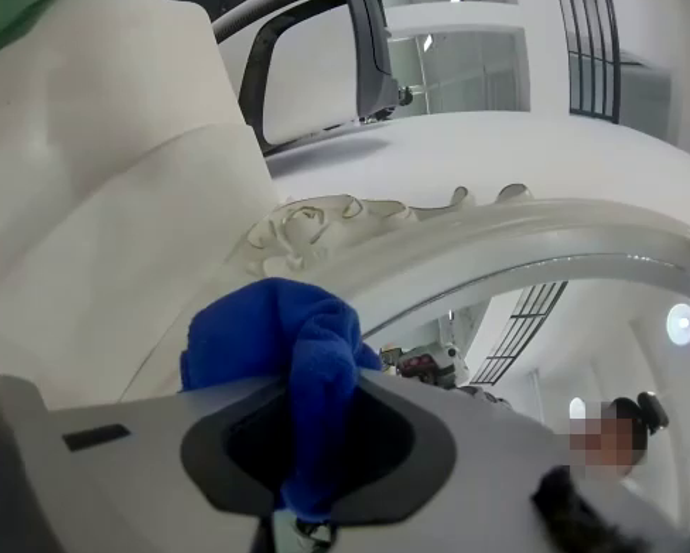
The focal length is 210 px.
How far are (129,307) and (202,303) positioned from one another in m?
0.07

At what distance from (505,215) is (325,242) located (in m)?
0.15

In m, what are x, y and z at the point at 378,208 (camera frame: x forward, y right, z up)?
(0.218, 0.036, 0.071)

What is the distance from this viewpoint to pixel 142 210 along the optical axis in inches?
5.30

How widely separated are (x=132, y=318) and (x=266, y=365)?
13.7 cm

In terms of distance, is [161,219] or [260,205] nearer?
[161,219]

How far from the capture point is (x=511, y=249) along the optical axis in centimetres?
14.1

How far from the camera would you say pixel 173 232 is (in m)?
0.16

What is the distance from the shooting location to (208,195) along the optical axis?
0.20 metres

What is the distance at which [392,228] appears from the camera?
17.0 centimetres

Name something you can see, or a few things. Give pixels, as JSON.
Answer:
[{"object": "mirror", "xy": [574, 313]}]

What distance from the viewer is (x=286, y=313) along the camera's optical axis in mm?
104

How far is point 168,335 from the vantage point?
0.15 m

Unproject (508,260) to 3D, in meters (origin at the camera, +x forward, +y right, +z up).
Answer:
(0.145, 0.126, 0.010)

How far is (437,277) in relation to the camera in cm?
14.0

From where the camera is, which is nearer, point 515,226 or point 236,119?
point 515,226

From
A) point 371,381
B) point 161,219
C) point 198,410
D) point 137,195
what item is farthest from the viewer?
point 161,219

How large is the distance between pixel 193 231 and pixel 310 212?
12.4cm
